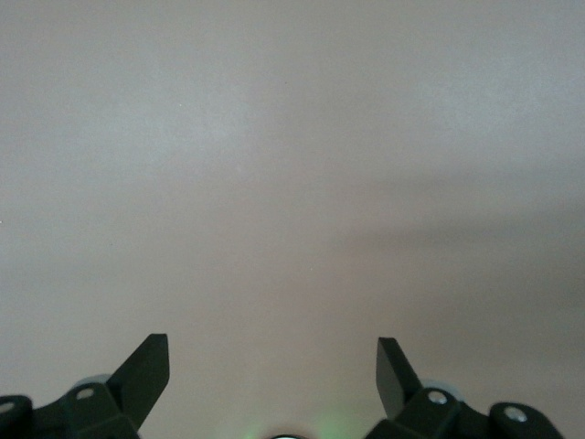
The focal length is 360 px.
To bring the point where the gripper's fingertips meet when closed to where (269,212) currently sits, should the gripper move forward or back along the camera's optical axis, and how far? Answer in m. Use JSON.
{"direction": "forward", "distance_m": 0.428}

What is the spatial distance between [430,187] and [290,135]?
0.800 feet

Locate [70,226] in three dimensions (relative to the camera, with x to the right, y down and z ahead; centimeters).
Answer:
(-38.8, 0.5, 60.7)

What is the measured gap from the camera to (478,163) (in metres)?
0.567

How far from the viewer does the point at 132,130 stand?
57.2 cm

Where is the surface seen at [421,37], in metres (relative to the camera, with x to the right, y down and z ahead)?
(0.191, -0.282, 0.531)

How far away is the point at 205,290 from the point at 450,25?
57.9 cm

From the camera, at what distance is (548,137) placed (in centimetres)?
55.5

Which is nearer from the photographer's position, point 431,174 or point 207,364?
point 431,174

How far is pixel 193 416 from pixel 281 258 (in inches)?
14.27

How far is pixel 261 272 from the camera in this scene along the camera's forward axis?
61.4 centimetres

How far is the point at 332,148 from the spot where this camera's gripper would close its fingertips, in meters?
0.449

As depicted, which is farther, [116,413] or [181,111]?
[181,111]

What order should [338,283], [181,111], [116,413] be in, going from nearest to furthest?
[116,413], [181,111], [338,283]

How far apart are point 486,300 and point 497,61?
389 mm

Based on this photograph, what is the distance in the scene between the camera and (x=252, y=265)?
61.2 centimetres

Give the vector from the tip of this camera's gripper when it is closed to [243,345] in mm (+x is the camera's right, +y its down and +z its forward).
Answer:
(-84, 159, 478)

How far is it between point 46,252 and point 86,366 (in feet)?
0.741

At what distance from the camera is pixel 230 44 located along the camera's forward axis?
54.1 cm

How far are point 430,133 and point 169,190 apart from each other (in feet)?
1.427

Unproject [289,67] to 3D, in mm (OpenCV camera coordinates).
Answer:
(-9, -241, 546)

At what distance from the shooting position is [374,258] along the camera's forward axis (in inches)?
23.74

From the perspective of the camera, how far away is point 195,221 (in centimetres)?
59.9

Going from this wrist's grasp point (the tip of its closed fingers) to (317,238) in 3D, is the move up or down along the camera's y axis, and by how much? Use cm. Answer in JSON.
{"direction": "up", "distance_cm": 3.7}

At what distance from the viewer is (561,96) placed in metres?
0.542

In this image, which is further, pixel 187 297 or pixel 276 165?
pixel 187 297

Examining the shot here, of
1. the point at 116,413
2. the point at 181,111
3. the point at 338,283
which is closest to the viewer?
the point at 116,413
